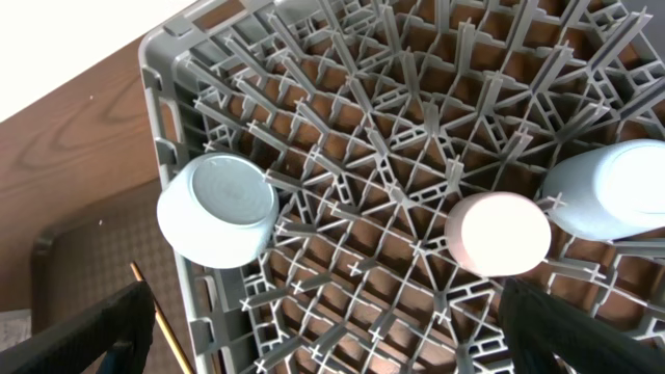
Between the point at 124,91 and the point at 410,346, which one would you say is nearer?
the point at 410,346

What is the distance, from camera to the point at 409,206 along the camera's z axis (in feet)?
1.139

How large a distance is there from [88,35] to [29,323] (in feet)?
1.419

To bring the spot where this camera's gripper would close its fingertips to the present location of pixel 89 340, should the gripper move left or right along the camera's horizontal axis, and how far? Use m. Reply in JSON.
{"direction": "left", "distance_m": 0.047}

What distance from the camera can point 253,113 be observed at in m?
0.434

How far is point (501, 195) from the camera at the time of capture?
0.240m

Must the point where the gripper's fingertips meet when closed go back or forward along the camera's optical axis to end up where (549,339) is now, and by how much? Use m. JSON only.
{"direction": "back", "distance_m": 0.023}

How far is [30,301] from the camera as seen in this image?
1.613 feet

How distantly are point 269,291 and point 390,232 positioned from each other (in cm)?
13.6

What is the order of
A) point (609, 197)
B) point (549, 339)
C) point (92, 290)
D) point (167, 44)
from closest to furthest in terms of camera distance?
1. point (549, 339)
2. point (609, 197)
3. point (167, 44)
4. point (92, 290)

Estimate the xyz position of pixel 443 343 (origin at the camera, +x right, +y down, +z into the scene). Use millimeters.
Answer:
(107, 149, 315)

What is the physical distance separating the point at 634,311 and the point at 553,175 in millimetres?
137

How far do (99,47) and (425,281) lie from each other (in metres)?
0.587

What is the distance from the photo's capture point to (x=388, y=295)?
1.150 feet

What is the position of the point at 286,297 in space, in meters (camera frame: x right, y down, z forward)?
(-0.048, 0.126, 0.377)

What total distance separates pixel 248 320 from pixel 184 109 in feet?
0.874

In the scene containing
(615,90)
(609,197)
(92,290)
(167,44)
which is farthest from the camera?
(92,290)

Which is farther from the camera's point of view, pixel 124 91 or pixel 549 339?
pixel 124 91

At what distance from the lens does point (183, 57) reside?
41.9 cm

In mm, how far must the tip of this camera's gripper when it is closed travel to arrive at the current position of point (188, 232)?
230

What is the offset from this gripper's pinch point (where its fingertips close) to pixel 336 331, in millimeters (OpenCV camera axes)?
(7, 108, 232)

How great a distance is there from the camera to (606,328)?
6.4 cm

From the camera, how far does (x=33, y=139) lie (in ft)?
1.867

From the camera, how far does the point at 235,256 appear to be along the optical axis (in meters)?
0.311

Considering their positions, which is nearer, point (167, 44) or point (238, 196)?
point (238, 196)

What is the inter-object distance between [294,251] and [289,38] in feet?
0.797

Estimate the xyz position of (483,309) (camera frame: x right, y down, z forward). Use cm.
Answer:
(14.1, 11.4, 30.7)
